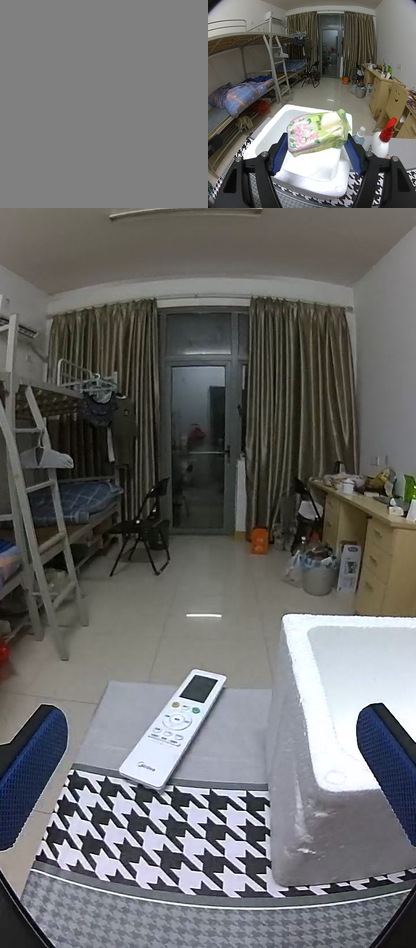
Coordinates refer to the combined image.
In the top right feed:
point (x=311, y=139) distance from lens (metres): 0.10
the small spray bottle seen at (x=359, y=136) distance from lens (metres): 0.23
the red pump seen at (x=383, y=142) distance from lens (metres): 0.15
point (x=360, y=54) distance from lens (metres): 2.82
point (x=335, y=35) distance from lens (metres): 2.91
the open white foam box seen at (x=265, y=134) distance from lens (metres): 0.17
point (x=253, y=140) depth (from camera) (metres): 0.34
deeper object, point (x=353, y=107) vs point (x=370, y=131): point (x=353, y=107)
